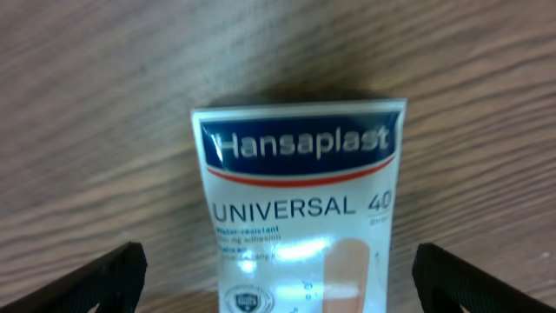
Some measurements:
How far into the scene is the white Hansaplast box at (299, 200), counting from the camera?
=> Somewhere near 10.7 centimeters.
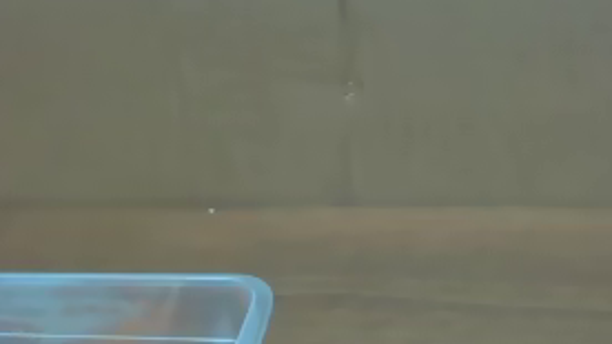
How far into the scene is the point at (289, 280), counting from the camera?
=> Somewhere near 52.8 centimeters.
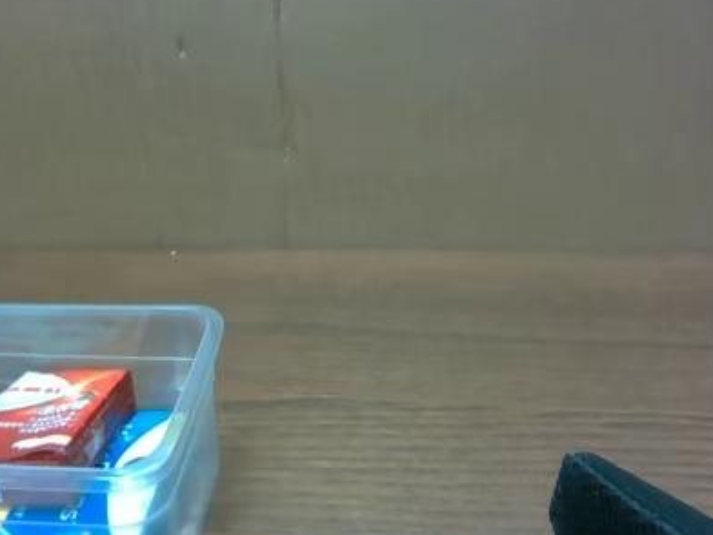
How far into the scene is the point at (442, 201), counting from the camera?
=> Somewhere near 62.5 centimeters.
